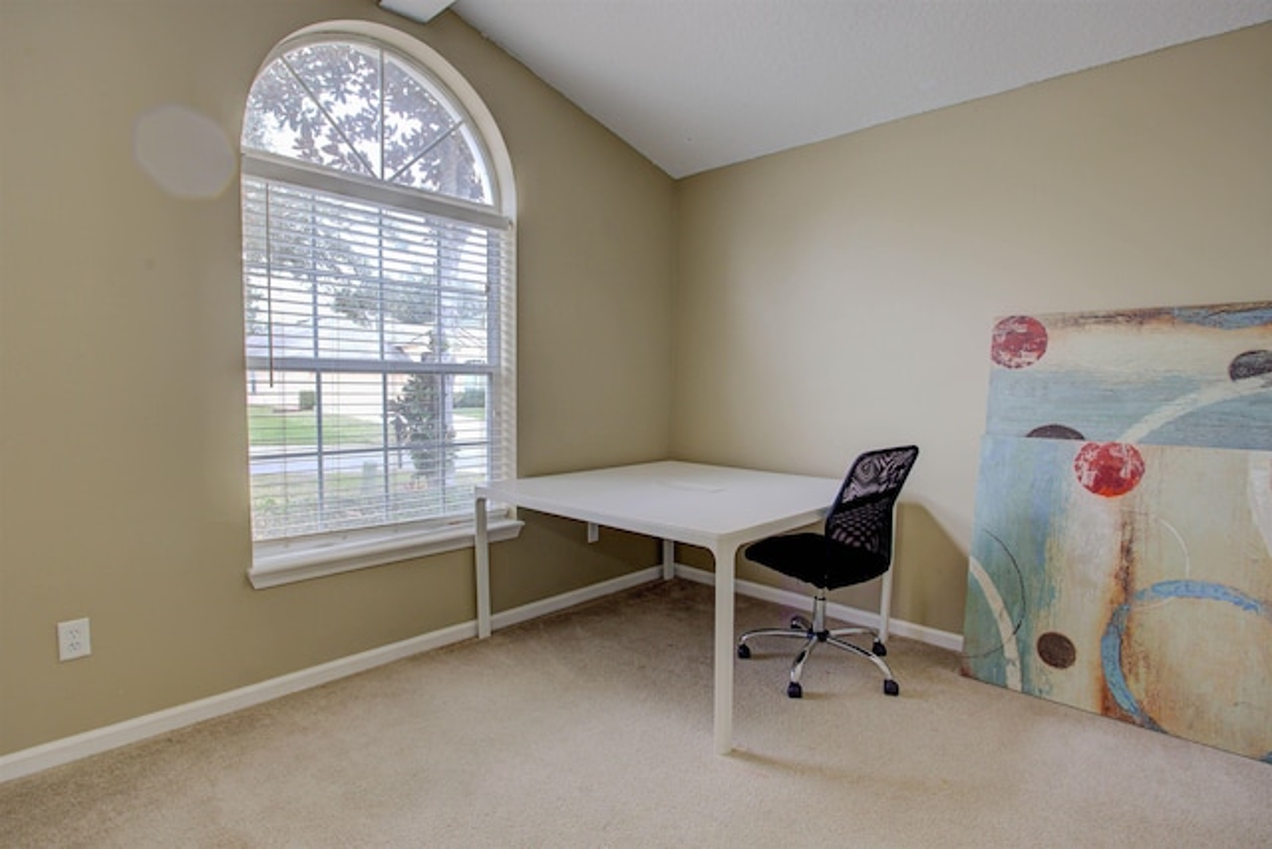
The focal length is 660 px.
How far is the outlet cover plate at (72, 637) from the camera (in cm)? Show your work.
Edge pixels: (74, 619), (74, 659)
Real size: about 12.1 cm
Apparent size = 659 - 619 = 40 px
Depth = focal length * real size / apparent size = 660 * 12.1 / 40 = 199.7 cm
